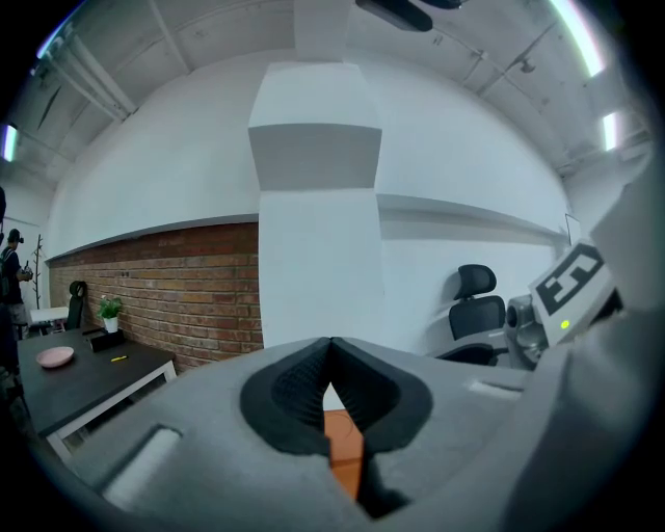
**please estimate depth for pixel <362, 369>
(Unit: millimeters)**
Roughly 68 millimeters.

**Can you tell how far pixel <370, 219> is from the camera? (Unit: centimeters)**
Somewhere near 52.0 centimeters.

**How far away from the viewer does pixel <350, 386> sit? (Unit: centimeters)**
The depth is 7.7 centimeters.

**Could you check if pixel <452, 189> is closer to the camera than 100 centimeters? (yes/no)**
yes

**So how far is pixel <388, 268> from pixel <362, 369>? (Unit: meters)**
roughly 0.696 meters

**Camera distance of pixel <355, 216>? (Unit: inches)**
The depth is 20.4 inches.

